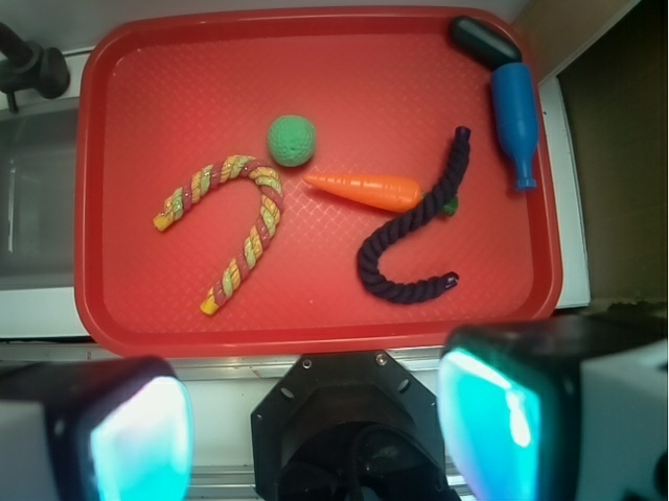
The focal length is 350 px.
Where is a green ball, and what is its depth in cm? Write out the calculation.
Position in the image: (291, 141)
Endpoints: (291, 115), (291, 167)
Apparent size = 167 - 115 = 52 px
Actual size ≈ 4.1 cm
Distance = focal length · actual size / apparent size = 350 · 4.1 / 52 = 27.6 cm
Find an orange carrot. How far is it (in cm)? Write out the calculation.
Position in the image: (368, 188)
Endpoints: (319, 190), (423, 195)
Apparent size = √((423 - 319)² + (195 - 190)²) = 104 px
Actual size ≈ 8.1 cm
Distance = focal length · actual size / apparent size = 350 · 8.1 / 104 = 27.3 cm
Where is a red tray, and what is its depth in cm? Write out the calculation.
Position in the image: (116, 63)
Endpoints: (77, 189), (551, 173)
Apparent size = √((551 - 77)² + (189 - 173)²) = 474 px
Actual size ≈ 39.3 cm
Distance = focal length · actual size / apparent size = 350 · 39.3 / 474 = 29.0 cm
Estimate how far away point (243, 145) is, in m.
0.288
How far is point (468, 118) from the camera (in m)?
0.295
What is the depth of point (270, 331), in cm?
27.6
